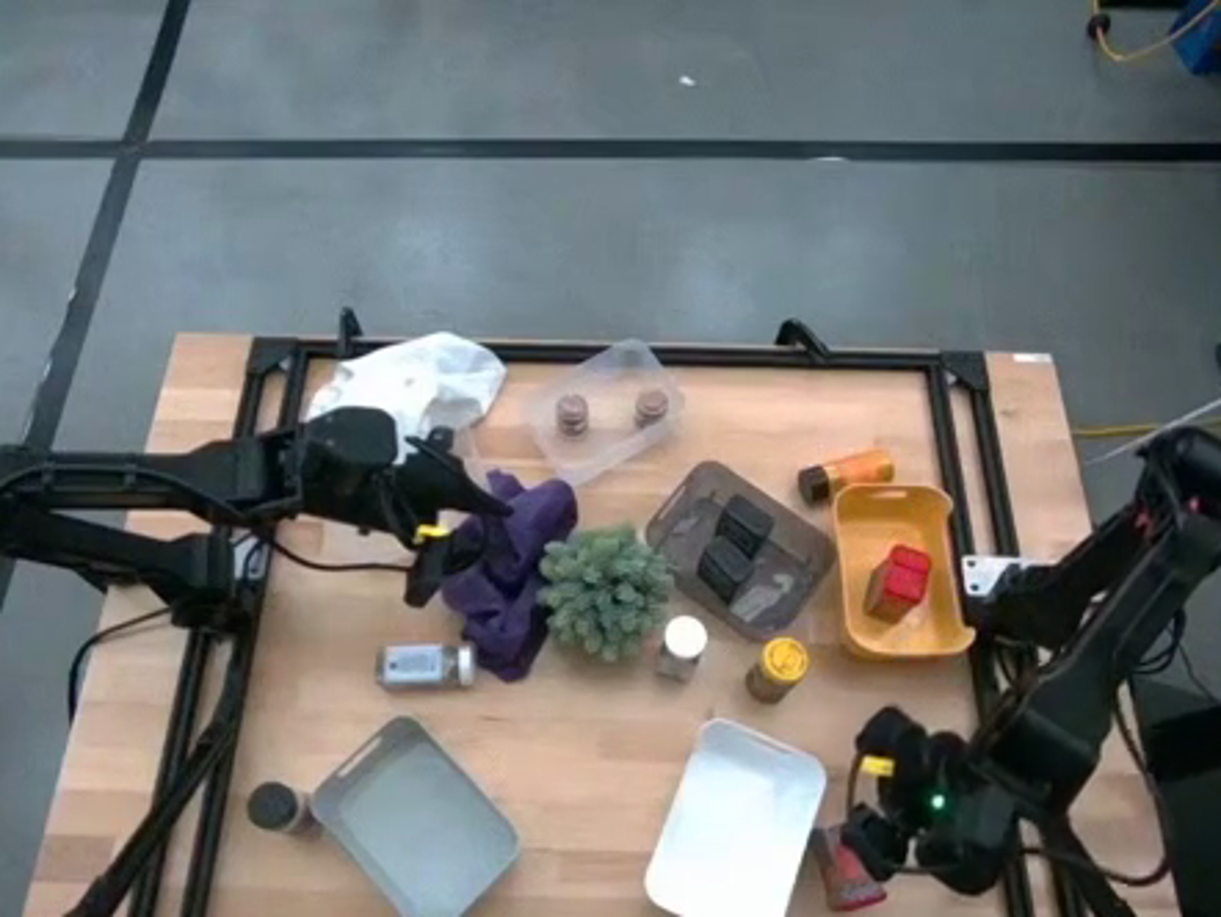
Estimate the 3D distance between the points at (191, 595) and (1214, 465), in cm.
93.3
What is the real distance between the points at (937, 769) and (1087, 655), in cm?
16.9
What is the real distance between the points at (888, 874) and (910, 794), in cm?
7.5
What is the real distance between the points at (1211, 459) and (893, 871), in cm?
42.2
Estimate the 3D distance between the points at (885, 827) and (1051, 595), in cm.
30.0
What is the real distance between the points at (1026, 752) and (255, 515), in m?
0.655
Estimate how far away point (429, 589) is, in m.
0.789
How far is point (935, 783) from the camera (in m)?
0.762
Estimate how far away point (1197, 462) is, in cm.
69.1
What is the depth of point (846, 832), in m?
0.764
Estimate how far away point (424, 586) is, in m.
0.789
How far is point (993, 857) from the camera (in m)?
0.658
